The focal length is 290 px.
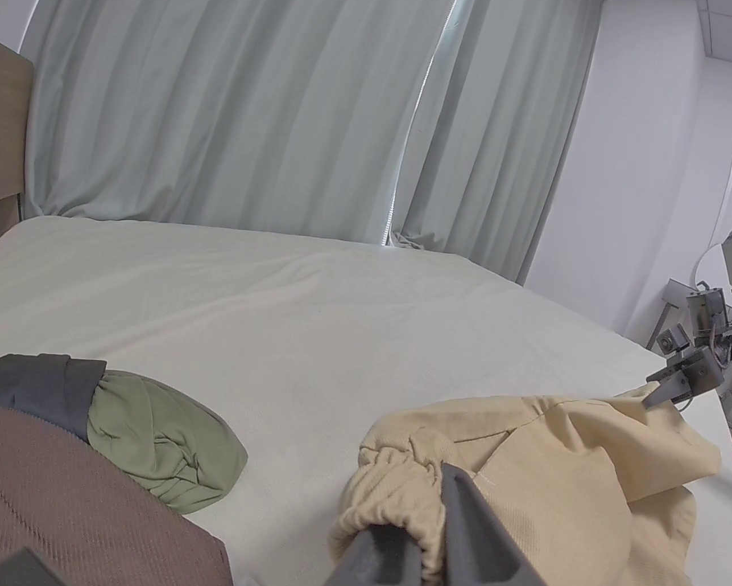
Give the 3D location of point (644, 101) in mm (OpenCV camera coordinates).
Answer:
(1862, -1439, 1291)

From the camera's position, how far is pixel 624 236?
1542 millimetres

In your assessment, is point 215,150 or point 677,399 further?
point 215,150

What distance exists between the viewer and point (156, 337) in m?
0.34

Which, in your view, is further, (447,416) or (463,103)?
(463,103)

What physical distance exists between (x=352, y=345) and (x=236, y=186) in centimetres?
87.7

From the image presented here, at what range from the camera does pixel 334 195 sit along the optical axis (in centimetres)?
122.0

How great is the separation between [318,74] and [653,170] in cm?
213.4

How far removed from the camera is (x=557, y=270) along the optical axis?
6.242 feet

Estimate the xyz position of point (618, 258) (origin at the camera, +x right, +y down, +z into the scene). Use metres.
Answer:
(1.734, -0.281, 1.583)

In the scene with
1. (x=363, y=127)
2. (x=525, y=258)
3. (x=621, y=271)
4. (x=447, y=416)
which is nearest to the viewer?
(x=447, y=416)

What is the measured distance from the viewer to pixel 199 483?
17.6 cm

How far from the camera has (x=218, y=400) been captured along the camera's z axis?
0.28 meters

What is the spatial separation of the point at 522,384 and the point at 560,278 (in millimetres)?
1912

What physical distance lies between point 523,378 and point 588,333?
0.59 metres

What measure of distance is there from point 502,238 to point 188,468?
6.554 feet

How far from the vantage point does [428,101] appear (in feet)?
3.93

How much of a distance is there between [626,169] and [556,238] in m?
0.73

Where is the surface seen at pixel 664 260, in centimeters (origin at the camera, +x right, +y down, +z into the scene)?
(199.7, -27.2, 137.1)

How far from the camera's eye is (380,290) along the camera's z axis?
2.344 feet

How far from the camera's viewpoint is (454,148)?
4.422 ft

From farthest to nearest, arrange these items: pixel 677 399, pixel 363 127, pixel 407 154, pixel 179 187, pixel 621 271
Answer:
pixel 621 271 > pixel 407 154 > pixel 363 127 > pixel 179 187 > pixel 677 399

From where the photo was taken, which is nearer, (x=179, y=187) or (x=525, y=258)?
(x=179, y=187)
